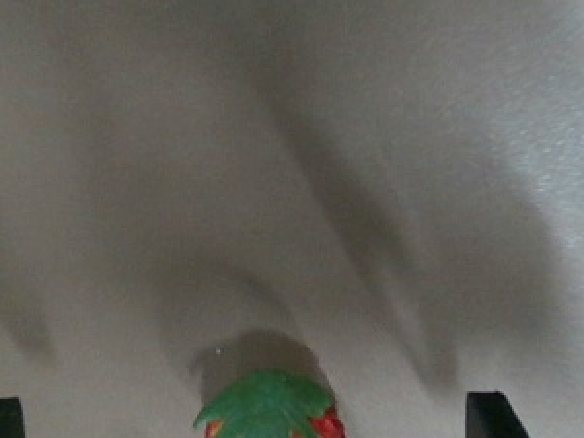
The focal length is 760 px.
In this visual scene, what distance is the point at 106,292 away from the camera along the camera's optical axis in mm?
168

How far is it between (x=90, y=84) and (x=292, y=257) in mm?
56

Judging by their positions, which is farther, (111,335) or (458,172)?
(111,335)

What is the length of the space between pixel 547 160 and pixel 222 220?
67 mm

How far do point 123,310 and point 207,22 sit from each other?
66 millimetres

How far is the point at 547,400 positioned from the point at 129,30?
11.6cm

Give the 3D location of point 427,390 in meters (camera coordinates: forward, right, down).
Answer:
(0.164, 0.029, 0.036)

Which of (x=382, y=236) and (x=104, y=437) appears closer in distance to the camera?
(x=382, y=236)

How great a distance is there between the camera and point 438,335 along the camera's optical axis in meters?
0.160

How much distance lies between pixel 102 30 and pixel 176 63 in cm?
1.7

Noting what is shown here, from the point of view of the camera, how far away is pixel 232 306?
165mm

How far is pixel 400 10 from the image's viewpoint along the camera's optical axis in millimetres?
142

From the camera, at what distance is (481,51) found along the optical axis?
0.142 metres

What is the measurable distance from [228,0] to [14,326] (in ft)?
0.289

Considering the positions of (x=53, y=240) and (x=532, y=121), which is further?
(x=53, y=240)

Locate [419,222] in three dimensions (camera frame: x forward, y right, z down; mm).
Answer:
(154, 26, 1)

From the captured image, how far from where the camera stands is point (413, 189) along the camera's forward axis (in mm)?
152

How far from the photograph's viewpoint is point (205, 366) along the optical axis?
17.0cm

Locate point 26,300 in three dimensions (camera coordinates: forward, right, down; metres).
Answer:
(0.171, -0.060, 0.018)

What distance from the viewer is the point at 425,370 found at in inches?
6.39

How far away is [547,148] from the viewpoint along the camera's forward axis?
0.145m
